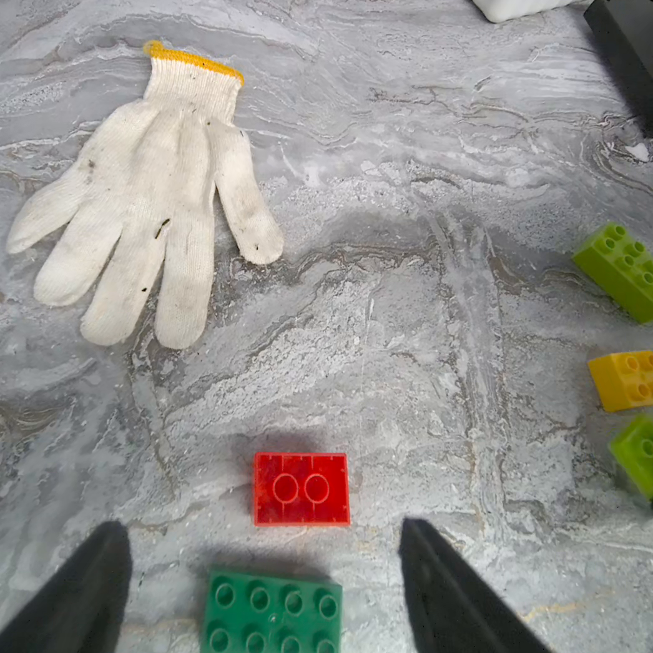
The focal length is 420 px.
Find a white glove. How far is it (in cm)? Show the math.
Location: (166, 147)
Endpoints: (82, 322), (232, 124)
Size in the image = √((232 − 82)² + (322 − 124)²) = 248 px
Real size ≈ 15.9 cm
Distance = focal length × real size ÷ size in the image = 420 × 15.9 ÷ 248 = 26.9 cm
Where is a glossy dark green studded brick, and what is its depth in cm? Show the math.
Location: (274, 620)
Endpoints: (205, 614), (340, 625)
Size in the image = √((340 − 205)² + (625 − 614)²) = 135 px
Real size ≈ 6.3 cm
Distance = focal length × real size ÷ size in the image = 420 × 6.3 ÷ 135 = 19.6 cm
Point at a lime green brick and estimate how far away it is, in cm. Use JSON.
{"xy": [628, 272], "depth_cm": 28.6}
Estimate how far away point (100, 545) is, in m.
0.085
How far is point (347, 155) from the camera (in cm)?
31.5
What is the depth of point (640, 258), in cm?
29.0
